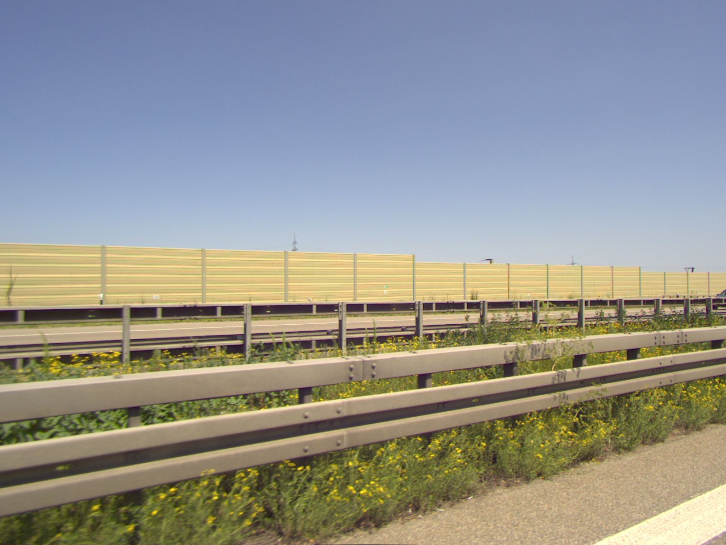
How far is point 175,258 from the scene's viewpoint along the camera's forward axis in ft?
83.0

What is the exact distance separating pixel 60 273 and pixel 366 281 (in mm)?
17847

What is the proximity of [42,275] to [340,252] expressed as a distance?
54.4 ft

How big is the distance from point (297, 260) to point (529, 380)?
1017 inches

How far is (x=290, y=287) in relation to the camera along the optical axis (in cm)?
2864

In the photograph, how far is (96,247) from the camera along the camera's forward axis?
2339cm

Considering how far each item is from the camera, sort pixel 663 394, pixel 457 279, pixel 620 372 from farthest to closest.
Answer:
pixel 457 279 → pixel 663 394 → pixel 620 372

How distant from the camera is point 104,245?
23592mm

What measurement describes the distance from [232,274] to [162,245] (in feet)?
13.4

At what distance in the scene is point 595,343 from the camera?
4119mm

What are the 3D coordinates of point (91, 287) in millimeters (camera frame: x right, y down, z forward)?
(-14033, 737, 23292)

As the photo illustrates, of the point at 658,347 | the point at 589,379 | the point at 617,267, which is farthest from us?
the point at 617,267

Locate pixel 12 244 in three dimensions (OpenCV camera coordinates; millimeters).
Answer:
(-16845, -1290, 21708)

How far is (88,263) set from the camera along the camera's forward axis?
23244 mm

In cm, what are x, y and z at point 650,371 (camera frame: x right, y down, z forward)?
(302, 100, 463)

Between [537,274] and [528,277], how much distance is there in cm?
133

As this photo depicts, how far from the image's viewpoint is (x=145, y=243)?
80.5 feet

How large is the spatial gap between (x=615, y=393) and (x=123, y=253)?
2495 centimetres

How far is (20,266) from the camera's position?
21.9 m

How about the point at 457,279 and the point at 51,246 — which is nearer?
the point at 51,246

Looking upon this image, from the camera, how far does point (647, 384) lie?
448cm

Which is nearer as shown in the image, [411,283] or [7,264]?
[7,264]

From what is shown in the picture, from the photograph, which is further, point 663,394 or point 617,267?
point 617,267
